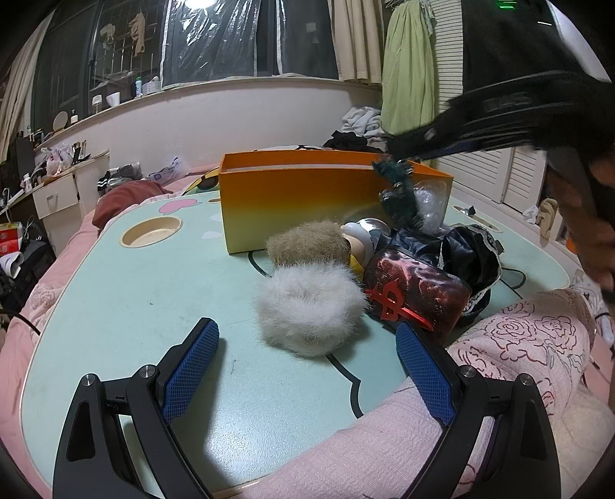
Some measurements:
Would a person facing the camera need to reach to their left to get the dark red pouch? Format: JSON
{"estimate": "yes"}
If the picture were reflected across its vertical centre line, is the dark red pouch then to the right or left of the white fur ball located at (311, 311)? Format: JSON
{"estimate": "left"}
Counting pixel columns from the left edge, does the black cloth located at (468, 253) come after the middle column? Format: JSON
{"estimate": "yes"}
